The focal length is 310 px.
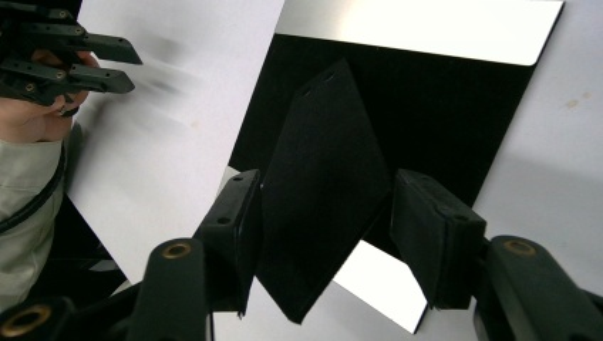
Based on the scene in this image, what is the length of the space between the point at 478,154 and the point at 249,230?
0.112 m

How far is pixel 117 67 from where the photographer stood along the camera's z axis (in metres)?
0.341

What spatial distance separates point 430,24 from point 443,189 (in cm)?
11.2

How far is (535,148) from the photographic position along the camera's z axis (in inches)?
5.07

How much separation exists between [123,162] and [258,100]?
184 mm

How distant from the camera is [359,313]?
0.536 ft

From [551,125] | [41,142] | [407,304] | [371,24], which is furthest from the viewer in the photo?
[41,142]

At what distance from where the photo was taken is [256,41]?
0.228m

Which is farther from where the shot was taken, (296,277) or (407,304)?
(407,304)

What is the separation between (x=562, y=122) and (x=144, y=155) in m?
0.307

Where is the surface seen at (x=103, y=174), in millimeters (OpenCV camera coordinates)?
(-214, 3, 332)

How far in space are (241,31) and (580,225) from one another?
0.234 meters

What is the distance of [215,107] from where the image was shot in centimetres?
24.6

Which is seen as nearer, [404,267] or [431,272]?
[431,272]

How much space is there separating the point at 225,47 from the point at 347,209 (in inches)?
7.90

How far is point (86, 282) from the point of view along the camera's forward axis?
0.473 m

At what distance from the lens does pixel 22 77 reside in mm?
230

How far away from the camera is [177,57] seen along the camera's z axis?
281 millimetres

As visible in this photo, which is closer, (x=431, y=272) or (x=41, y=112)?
(x=431, y=272)

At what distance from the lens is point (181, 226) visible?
25.3 centimetres

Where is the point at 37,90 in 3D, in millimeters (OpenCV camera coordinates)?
(-198, -61, 231)

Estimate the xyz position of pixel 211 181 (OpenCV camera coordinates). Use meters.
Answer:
(-0.069, 0.008, 0.239)

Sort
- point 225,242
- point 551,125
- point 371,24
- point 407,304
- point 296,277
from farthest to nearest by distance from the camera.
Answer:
point 371,24 > point 407,304 > point 551,125 > point 296,277 > point 225,242
